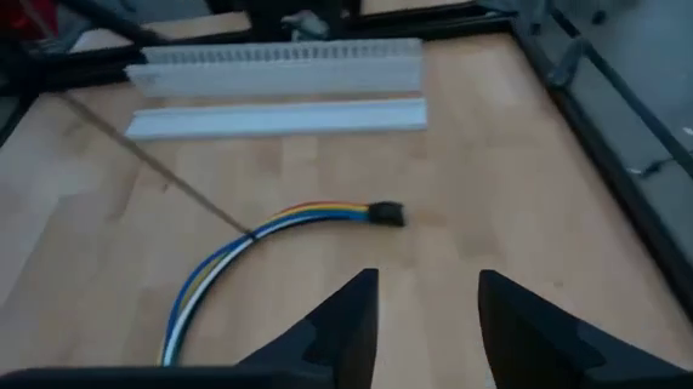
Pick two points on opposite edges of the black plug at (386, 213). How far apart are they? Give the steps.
Physical size ≈ 3.5 cm
Edges: (368, 213), (403, 213)
Apparent size = 403 - 368 = 35 px
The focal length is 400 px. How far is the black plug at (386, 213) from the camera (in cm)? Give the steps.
Distance = focal length · physical size / apparent size = 400 · 3.5 / 35 = 40.0 cm
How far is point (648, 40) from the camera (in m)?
2.167
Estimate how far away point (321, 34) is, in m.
0.585
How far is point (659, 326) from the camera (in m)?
0.333
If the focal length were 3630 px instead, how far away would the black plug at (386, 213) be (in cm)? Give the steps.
Distance = focal length · physical size / apparent size = 3630 · 3.5 / 35 = 363.0 cm
